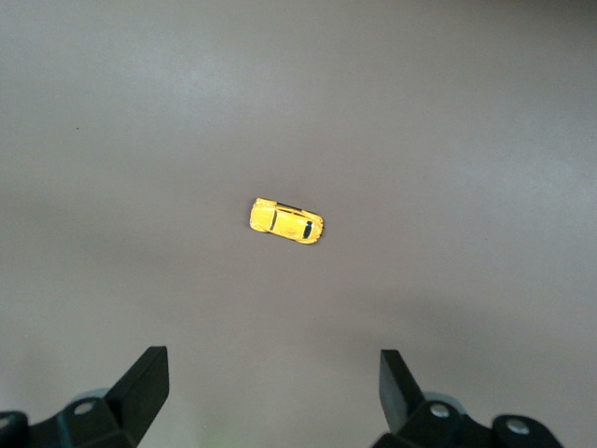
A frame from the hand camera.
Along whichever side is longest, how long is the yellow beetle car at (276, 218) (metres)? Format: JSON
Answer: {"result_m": 0.107}
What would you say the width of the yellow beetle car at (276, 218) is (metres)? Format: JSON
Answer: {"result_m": 0.047}
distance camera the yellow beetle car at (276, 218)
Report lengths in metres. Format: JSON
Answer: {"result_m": 0.512}
